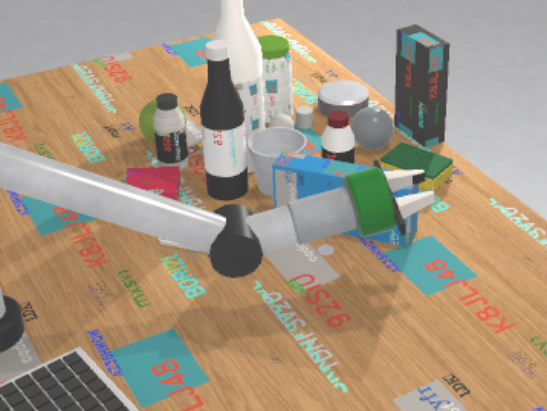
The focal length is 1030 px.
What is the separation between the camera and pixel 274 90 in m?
1.629

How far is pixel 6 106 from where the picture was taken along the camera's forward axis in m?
1.752

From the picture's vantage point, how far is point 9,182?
112.3 cm

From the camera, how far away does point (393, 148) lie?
60.43 inches

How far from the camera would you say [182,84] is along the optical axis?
1797 mm

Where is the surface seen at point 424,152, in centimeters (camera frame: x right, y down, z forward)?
(22.5, -8.0, 152.4)

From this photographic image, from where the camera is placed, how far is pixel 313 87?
1.771 metres

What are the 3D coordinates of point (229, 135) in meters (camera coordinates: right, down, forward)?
(-0.059, -0.098, 1.430)

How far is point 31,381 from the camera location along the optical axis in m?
1.174

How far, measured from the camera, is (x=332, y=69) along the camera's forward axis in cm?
182.8

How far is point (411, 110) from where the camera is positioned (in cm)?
158.9

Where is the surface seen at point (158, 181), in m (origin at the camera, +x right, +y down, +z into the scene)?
(-0.164, -0.036, 1.499)
